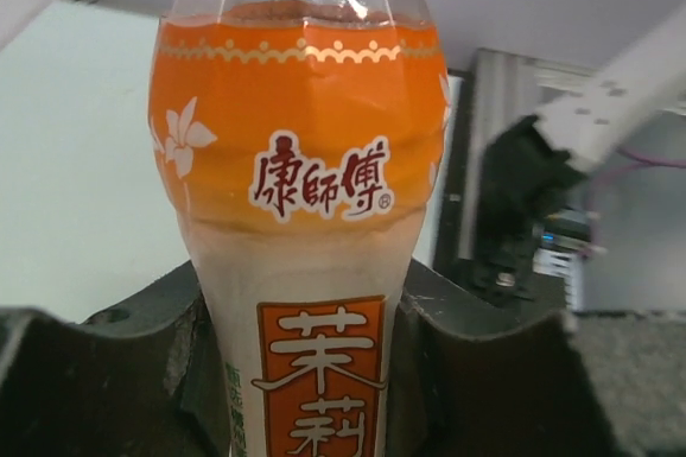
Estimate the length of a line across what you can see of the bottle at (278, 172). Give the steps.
Physical size: about 4.9 cm
Opposite edges: (160, 172), (434, 172)
Size in the image = 434 - 160 = 274 px
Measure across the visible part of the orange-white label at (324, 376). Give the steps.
Physical size: about 2.3 cm
Opposite edges: (262, 376), (380, 376)
Size in the image = 380 - 262 = 118 px
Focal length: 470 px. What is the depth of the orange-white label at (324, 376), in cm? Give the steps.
Depth = focal length * physical size / size in the image = 470 * 2.3 / 118 = 9.2 cm
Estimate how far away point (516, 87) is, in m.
0.686
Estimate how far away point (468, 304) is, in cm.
8.2
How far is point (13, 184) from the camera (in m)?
0.585
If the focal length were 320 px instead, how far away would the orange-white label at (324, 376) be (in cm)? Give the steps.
Depth = focal length * physical size / size in the image = 320 * 2.3 / 118 = 6.2 cm
